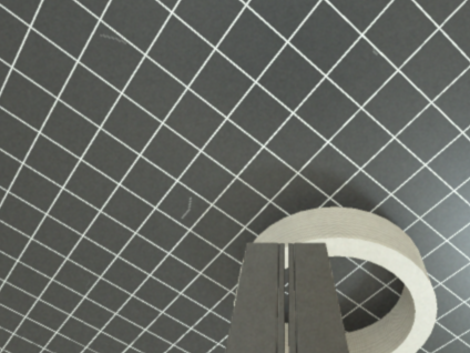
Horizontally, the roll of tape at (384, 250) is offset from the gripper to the right.
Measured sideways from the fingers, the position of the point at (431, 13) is fifty-one millimetres to the right.
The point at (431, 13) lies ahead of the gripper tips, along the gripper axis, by seventy-one millimetres.
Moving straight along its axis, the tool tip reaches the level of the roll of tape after forty-nine millimetres.
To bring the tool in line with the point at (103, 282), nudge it left.
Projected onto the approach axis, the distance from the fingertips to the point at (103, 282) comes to seventy-eight millimetres.
